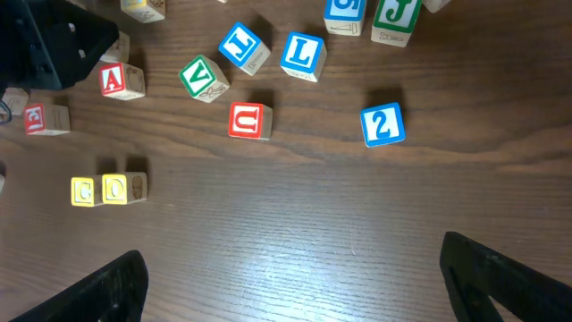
### Tell me the distance between the camera and the point at (506, 185). Tell me briefly.
It's roughly 23.0cm from the lens.

### Judging from the image, how far is the point at (523, 187) from the point at (15, 46)? Tell me briefly.
approx 39.6cm

### What is the depth value of the point at (348, 38)? Tell me briefly.
The depth is 25.8cm.

### What is the distance between the camera and the point at (54, 97)? Tell me briefly.
Estimated at 34.5cm.

### what is distance of the point at (15, 46) to the camera
Tell me briefly.
About 20.7cm from the camera.

### The point at (164, 195) or the point at (523, 187): which one is nearer the camera? Tell me briefly.
The point at (523, 187).

### From this vantage point, how far off is the point at (350, 180)? Tell me briefly.
Depth: 26.1cm.

### Determine the distance from the point at (350, 180) to the point at (348, 38). Tell me briefly.
They're about 12.7cm apart.

